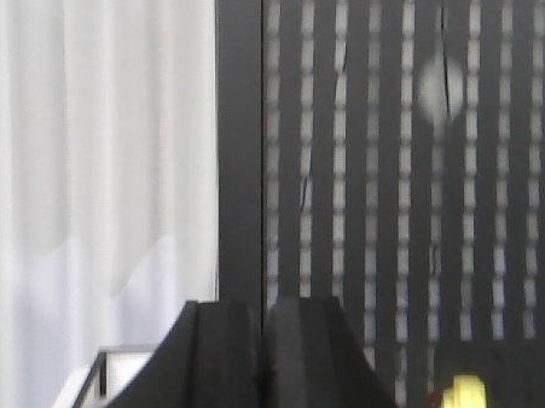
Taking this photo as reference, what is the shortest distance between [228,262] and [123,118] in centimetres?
71.6

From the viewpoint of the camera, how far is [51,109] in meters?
0.973

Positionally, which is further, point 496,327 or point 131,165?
point 131,165

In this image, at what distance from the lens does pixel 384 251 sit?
292 millimetres

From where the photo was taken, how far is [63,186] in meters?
0.990

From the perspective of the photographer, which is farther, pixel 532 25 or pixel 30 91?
pixel 30 91

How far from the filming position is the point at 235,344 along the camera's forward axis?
0.097m

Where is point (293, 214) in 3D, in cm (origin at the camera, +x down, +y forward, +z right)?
(0.5, 28.6, 1.0)

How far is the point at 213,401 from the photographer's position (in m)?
0.086

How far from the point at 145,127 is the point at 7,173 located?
0.238 meters

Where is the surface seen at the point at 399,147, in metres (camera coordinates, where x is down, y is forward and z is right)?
(-0.027, 0.288, 0.061)

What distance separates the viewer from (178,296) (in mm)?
1026

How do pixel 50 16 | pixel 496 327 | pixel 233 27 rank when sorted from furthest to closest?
pixel 50 16 → pixel 496 327 → pixel 233 27

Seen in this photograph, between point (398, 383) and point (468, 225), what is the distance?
8.5 centimetres

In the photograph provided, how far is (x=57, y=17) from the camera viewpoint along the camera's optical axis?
855mm

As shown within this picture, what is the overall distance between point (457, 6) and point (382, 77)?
0.160 ft

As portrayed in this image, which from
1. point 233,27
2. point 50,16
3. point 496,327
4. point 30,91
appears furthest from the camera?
point 30,91

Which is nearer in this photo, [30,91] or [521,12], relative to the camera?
[521,12]

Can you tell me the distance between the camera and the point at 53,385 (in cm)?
99.8

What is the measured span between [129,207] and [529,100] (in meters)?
0.805

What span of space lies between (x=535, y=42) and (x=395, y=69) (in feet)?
0.228

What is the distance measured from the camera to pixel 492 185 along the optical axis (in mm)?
294

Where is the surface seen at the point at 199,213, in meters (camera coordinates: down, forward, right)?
(0.014, 0.909, -0.111)
